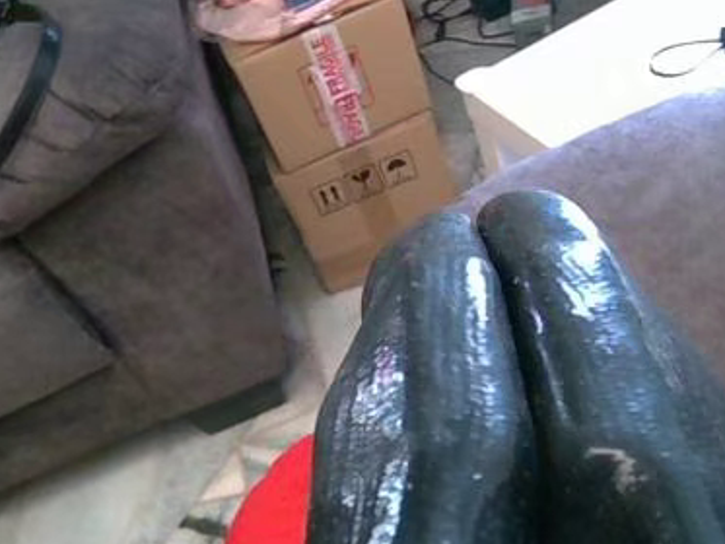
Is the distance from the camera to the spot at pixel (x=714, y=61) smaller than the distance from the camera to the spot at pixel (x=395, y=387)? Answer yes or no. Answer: no
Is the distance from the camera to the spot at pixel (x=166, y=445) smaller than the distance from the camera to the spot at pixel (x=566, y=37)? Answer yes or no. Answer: no
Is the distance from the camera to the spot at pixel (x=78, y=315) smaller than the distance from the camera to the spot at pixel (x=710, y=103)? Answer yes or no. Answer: no
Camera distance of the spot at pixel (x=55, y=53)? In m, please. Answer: 0.740 metres or so.
